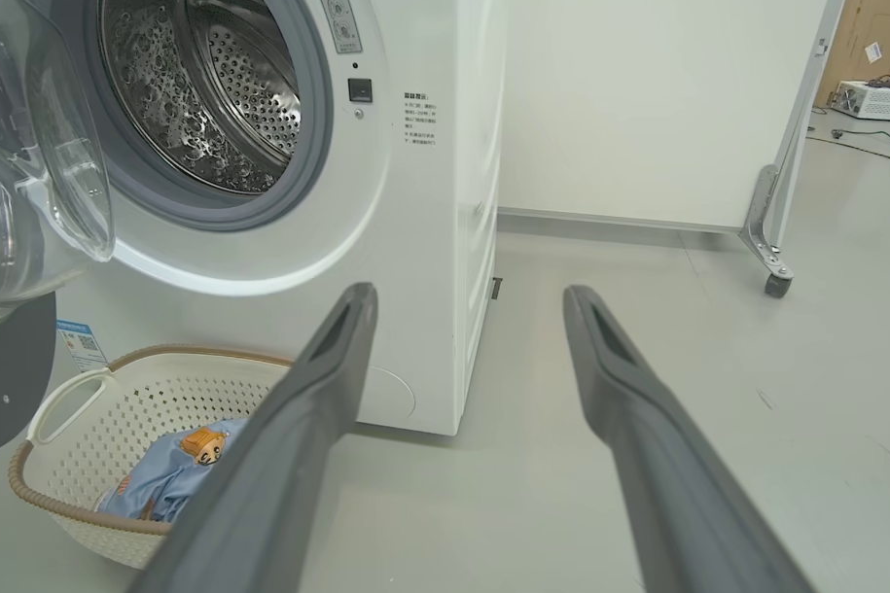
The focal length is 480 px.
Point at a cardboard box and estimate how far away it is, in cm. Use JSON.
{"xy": [886, 3], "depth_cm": 220.7}
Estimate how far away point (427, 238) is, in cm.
47.7
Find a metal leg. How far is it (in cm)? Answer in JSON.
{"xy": [752, 236], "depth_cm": 104.4}
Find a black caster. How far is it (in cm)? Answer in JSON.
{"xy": [778, 285], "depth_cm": 94.2}
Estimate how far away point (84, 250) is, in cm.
34.0
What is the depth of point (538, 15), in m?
0.91
